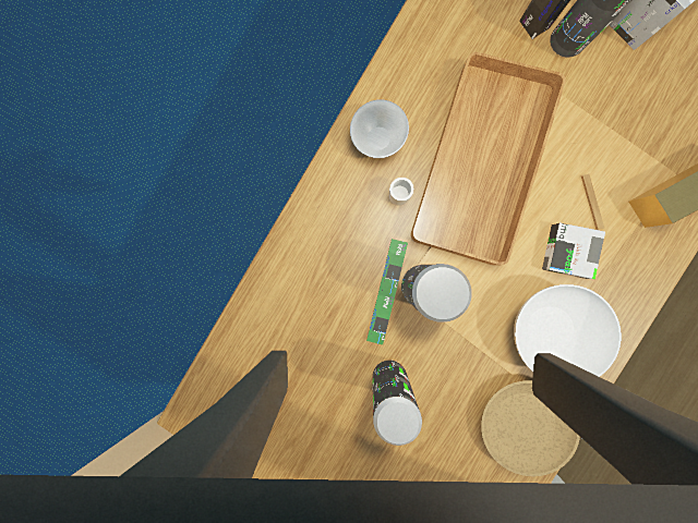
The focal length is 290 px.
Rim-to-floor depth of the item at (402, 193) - 3.1 cm
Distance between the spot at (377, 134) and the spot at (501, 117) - 18.6 cm
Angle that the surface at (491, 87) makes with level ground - 0 degrees
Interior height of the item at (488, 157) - 2.4 cm
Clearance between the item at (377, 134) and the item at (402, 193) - 3.5 cm
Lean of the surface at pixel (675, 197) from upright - 90 degrees
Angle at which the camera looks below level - 86 degrees
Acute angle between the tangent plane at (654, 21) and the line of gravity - 0 degrees
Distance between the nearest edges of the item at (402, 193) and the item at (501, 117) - 1.7 cm
